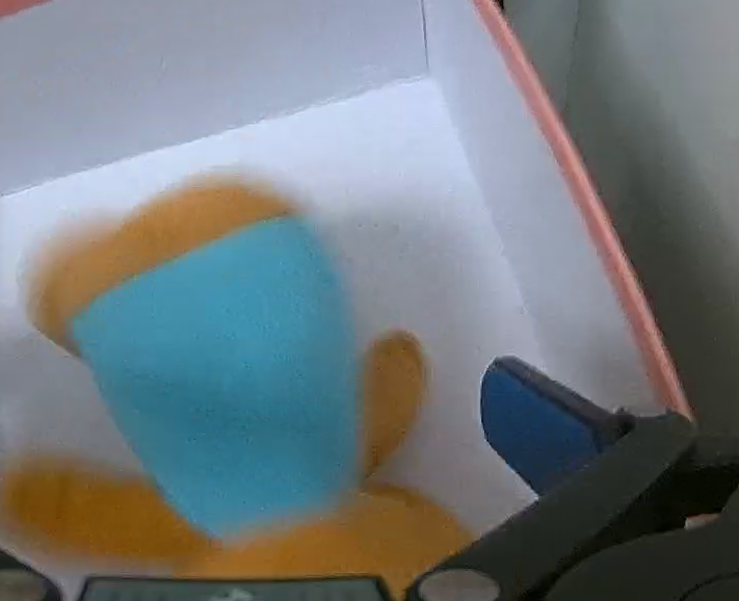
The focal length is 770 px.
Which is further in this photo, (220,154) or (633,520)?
(220,154)

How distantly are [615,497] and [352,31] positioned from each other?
27.0 centimetres

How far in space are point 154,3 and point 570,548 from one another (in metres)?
0.267

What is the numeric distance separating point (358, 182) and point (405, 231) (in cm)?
3.2

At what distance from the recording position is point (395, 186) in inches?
12.69

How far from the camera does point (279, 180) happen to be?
0.332 metres

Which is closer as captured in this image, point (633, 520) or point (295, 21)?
point (633, 520)

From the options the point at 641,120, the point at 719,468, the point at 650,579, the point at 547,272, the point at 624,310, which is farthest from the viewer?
the point at 641,120

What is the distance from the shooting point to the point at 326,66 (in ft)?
1.066

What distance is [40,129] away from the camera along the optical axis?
315 millimetres

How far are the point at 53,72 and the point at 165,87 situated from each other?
0.049 metres

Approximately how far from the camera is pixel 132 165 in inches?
13.57

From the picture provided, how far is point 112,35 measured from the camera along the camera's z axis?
28.2 centimetres

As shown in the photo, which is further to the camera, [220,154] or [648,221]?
[648,221]

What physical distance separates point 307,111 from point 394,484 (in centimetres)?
17.4

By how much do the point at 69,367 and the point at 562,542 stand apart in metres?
0.275

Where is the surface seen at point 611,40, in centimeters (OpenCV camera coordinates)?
(14.2, -14.2, 40.8)

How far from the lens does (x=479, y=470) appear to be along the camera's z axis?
10.49 inches

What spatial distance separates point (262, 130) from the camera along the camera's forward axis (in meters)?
0.344

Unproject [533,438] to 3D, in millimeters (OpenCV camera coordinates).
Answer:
(27, 22, 122)

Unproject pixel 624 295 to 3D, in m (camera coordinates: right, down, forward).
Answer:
(0.060, 0.000, 0.177)

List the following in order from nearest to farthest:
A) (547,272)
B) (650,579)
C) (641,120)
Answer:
(650,579) → (547,272) → (641,120)

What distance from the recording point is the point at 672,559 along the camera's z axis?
6.5 centimetres
